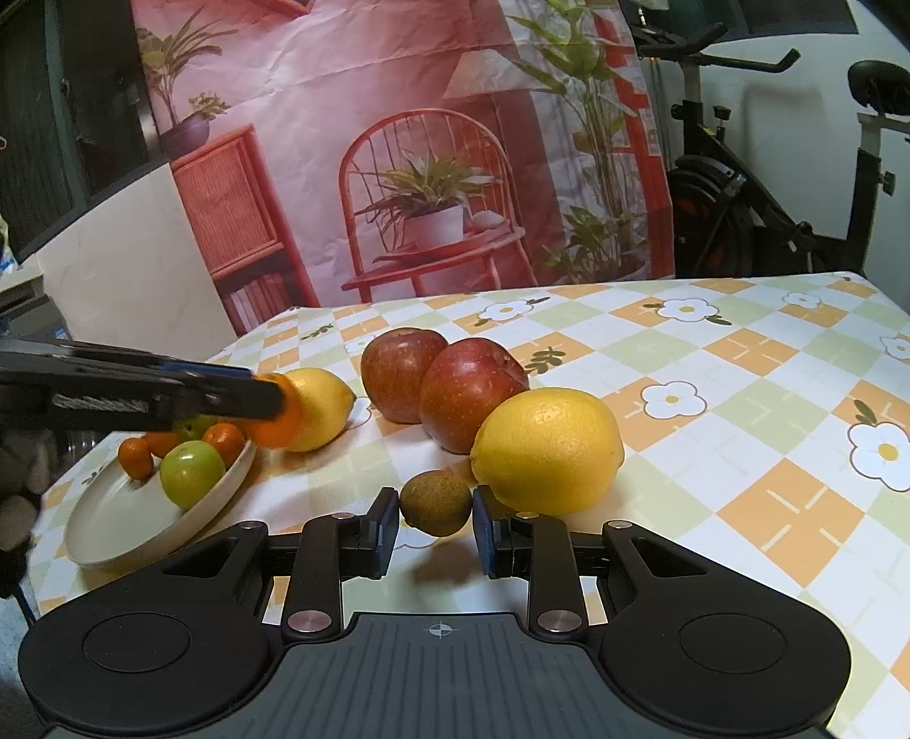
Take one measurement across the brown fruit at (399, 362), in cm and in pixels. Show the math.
Actual span ≈ 5.7 cm
Endpoints: (382, 413), (412, 328)
Span in pixels = √((412 − 382)² + (413 − 328)²) = 90 px
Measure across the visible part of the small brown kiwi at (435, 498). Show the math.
Actual span ≈ 2.3 cm
Endpoints: (435, 470), (435, 536)
Span in pixels = 536 − 470 = 66 px
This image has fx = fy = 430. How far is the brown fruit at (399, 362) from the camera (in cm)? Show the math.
Depth = focal length × actual span ÷ span in pixels = 430 × 5.7 ÷ 90 = 27.2 cm
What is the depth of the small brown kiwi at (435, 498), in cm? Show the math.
Depth = focal length × actual span ÷ span in pixels = 430 × 2.3 ÷ 66 = 15.0 cm
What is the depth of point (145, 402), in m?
0.125
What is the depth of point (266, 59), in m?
0.649
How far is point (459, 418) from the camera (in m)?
0.204
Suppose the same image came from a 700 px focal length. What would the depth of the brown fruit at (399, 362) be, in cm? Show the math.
Depth = focal length × actual span ÷ span in pixels = 700 × 5.7 ÷ 90 = 44.3 cm
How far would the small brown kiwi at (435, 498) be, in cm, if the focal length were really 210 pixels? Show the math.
Depth = focal length × actual span ÷ span in pixels = 210 × 2.3 ÷ 66 = 7.3 cm
